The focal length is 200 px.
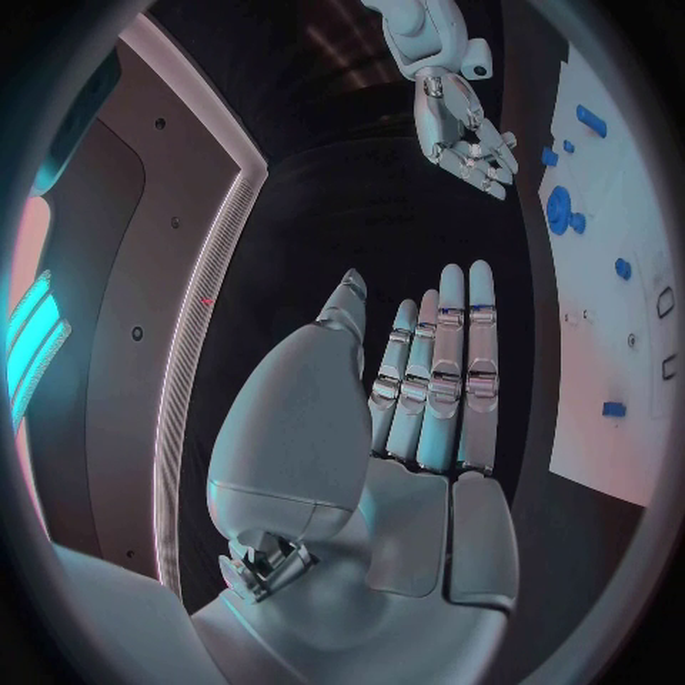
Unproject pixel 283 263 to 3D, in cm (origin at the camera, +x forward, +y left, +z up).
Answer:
(84.7, 29.4, 29.7)

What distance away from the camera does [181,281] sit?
0.943m

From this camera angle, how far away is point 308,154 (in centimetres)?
105.8

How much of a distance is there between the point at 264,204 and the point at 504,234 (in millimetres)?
1317

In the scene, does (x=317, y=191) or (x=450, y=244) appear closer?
(x=450, y=244)

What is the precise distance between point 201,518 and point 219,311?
3.071 ft

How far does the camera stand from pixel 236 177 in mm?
1150

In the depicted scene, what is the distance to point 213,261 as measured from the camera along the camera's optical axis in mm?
1074

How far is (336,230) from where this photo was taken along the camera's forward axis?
0.755 m

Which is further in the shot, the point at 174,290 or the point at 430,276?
the point at 174,290

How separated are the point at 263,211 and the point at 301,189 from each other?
0.315m

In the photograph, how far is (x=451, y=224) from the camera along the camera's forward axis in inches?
21.57

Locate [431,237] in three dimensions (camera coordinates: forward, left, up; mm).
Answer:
(572, -279, 279)

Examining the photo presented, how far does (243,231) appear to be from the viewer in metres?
1.146

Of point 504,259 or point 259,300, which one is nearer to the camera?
point 504,259

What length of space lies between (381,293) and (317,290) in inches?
9.77

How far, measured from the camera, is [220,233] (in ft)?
3.600

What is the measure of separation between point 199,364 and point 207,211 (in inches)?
33.06

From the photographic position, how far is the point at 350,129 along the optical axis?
34.11 inches

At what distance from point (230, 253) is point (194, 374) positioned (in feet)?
2.251

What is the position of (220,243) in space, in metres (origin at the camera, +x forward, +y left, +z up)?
(1.102, 0.863, 0.549)
